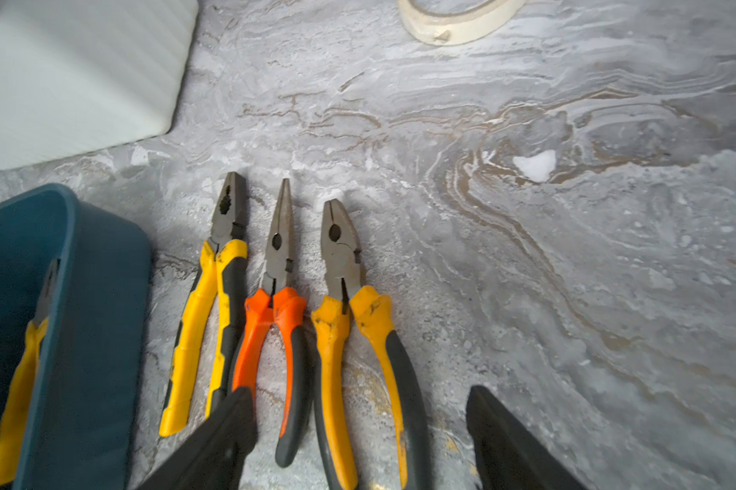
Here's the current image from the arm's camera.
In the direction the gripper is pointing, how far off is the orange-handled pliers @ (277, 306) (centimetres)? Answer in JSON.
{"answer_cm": 7.8}
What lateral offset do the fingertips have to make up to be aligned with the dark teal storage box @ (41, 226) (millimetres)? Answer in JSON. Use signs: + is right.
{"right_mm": -286}
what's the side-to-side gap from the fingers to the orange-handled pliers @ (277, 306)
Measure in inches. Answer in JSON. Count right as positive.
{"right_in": -2.1}
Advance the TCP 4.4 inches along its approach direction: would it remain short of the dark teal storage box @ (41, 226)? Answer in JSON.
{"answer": true}
